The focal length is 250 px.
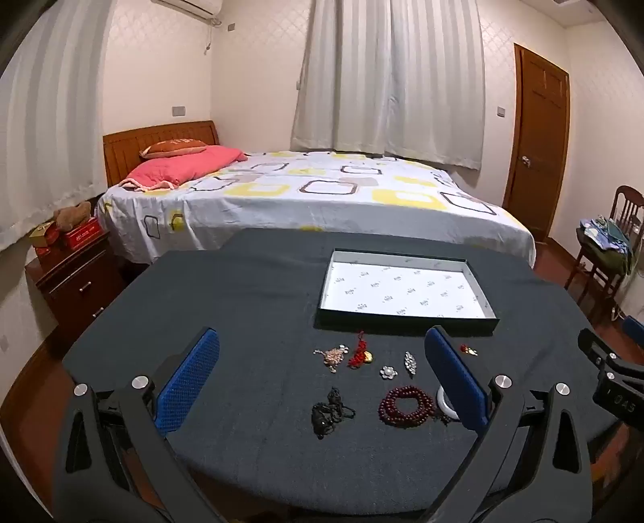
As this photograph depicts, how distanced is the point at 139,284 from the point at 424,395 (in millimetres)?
615

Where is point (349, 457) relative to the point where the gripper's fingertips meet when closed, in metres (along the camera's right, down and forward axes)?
(0.030, 0.188, 0.083)

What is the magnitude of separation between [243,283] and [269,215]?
1.226 ft

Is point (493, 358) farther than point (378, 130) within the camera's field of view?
No

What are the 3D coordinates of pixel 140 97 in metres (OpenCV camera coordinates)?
(-1.284, -1.145, 1.101)

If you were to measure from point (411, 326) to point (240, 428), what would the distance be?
29.9 centimetres

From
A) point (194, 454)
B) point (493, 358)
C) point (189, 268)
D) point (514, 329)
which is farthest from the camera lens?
point (189, 268)

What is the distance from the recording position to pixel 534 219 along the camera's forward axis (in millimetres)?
1901

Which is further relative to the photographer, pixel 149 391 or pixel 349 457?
pixel 349 457

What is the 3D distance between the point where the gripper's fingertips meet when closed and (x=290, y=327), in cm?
28.3

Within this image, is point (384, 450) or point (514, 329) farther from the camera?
point (514, 329)

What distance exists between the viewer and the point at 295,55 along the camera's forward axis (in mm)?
1620

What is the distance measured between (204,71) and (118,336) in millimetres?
2427

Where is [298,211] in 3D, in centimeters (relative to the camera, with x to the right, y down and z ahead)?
(-7.7, -15.8, 79.9)

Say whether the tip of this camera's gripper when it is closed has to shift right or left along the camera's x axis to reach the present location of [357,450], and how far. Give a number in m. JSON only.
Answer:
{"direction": "right", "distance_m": 0.040}

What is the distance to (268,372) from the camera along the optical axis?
0.317 meters

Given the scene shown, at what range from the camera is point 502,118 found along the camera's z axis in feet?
5.044

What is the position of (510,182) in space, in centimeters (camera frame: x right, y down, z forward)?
(181.5, -75.0, 179.5)

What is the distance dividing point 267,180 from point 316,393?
3.157 ft

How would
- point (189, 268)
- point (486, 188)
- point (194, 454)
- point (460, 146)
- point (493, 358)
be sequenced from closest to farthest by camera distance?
point (194, 454) → point (493, 358) → point (189, 268) → point (460, 146) → point (486, 188)

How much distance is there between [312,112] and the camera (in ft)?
5.936

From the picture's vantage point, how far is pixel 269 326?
0.397m

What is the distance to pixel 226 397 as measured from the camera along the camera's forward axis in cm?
27.6

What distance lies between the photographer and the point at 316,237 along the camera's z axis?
0.727m

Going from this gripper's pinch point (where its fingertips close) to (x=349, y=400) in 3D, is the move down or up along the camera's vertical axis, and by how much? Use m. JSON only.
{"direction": "down", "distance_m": 0.146}

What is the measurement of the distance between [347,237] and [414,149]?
1.532m

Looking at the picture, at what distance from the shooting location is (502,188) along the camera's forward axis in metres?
1.870
